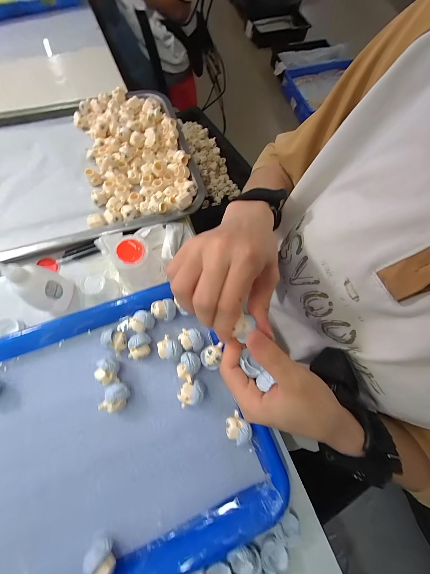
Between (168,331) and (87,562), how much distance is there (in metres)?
0.198

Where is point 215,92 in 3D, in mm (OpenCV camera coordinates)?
(1, -770, 926)

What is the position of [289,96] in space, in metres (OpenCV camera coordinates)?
(0.468, -1.200, 1.472)

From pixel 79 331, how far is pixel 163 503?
193mm

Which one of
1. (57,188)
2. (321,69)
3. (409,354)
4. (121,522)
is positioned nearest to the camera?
(409,354)

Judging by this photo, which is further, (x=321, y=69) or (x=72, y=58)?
(x=321, y=69)

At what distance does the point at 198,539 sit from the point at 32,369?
0.764ft

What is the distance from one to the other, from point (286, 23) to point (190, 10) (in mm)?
1781

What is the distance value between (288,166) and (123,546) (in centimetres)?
42.5

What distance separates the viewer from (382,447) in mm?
201

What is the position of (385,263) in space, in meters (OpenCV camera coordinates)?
(0.128, -0.018, 0.175)

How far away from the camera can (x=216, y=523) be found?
213 millimetres

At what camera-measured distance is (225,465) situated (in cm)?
23.4

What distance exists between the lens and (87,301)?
0.298 meters

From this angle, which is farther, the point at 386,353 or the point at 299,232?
the point at 299,232

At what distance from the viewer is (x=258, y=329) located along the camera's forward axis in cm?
17.9

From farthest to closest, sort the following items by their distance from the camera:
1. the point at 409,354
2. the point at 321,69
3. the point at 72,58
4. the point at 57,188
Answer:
the point at 321,69
the point at 72,58
the point at 57,188
the point at 409,354

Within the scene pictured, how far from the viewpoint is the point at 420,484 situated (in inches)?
9.25

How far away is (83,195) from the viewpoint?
1.116ft

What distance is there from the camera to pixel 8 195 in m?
0.327

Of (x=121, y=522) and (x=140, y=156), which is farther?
(x=140, y=156)

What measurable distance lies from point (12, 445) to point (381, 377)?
354 mm

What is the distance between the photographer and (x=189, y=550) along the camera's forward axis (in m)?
0.201
